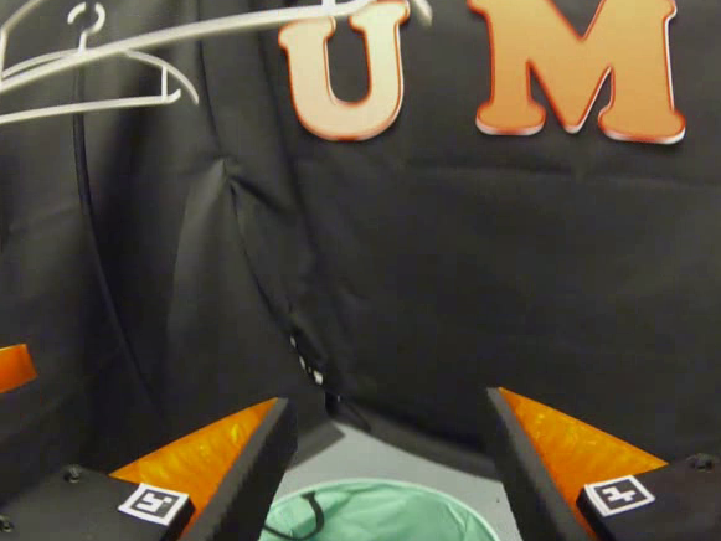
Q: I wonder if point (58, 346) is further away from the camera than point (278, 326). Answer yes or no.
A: no
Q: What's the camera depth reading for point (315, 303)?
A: around 117.1 cm
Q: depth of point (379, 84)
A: around 77.3 cm
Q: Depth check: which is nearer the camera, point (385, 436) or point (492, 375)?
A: point (492, 375)
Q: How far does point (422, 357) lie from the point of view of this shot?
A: around 100.9 cm
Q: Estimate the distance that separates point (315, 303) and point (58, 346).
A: around 74.8 cm
